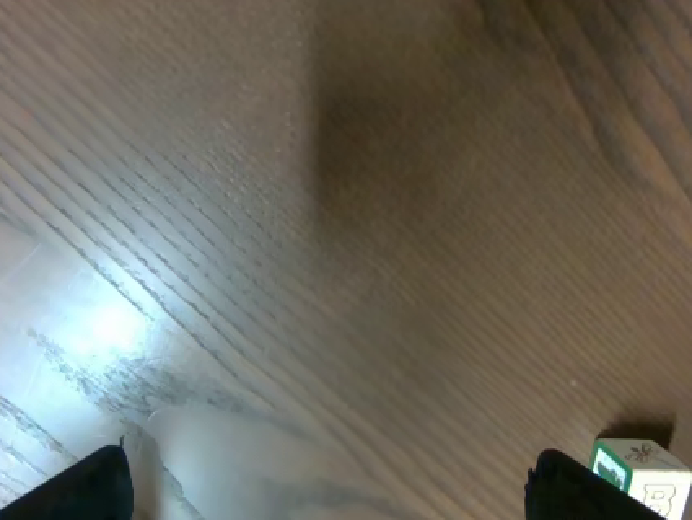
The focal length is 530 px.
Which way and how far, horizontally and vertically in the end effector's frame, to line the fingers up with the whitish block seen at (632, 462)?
right by 14.1cm, then down by 10.7cm
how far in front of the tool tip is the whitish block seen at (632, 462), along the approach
~11.4cm
